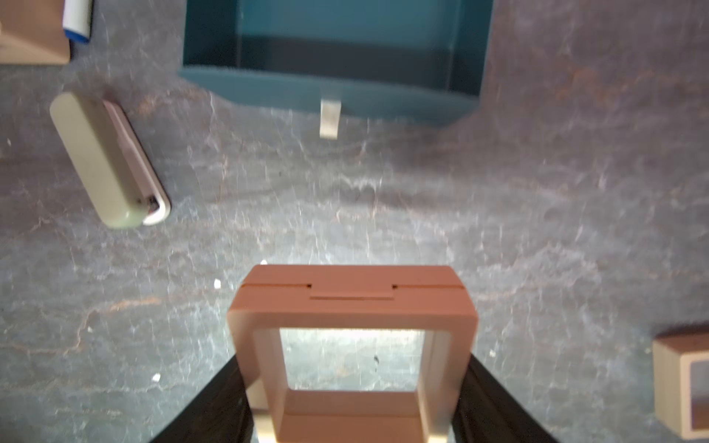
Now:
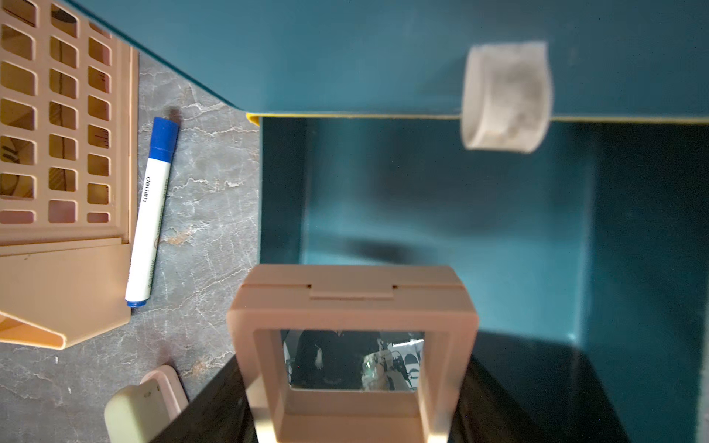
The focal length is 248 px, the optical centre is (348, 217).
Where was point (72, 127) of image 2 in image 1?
out of view
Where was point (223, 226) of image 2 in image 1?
out of view
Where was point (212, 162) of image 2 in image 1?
out of view
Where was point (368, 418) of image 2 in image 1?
moved
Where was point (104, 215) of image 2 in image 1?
out of view
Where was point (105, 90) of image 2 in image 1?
out of view
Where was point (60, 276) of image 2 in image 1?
out of view
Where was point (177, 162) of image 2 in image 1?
out of view
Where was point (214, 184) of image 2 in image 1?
out of view
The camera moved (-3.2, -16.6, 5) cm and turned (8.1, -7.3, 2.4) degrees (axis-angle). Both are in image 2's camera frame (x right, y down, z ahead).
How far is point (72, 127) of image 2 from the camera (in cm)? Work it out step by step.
Match in image 1: out of view, so can't triangulate
Depth by eye ~ 17.8 cm
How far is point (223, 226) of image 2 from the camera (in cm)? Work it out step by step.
Match in image 1: out of view, so can't triangulate
Depth by eye ~ 20.1 cm
